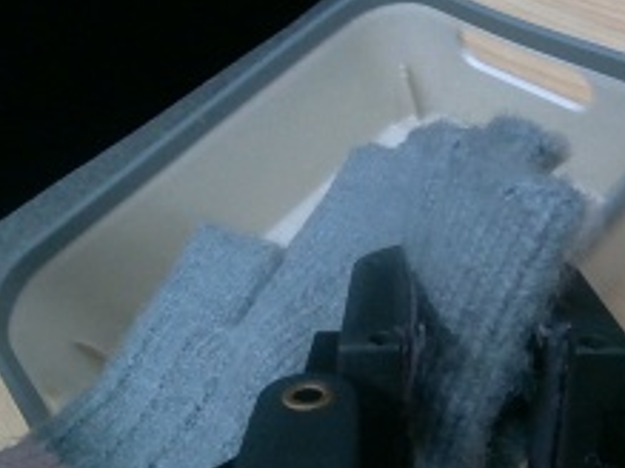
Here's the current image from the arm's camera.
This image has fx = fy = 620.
what is distance of the spot at pixel 429,61 to the camera
[centimetres] Format: JSON

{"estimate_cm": 35}

Estimate the camera's range to the spot at pixel 537,389. [centimetres] Format: JSON

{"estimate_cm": 8}

The spot at pixel 412,101 nearer to the lens than the spot at pixel 366,261? Format: JSON

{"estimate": false}

How much is the distance from the spot at pixel 152,412 to the spot at pixel 429,61, in centimetres? Format: JSON

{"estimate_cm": 28}

Tell me how far it is between the spot at pixel 169,58 and the spot at pixel 412,101. [centimetres] Format: JSON

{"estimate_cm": 119}

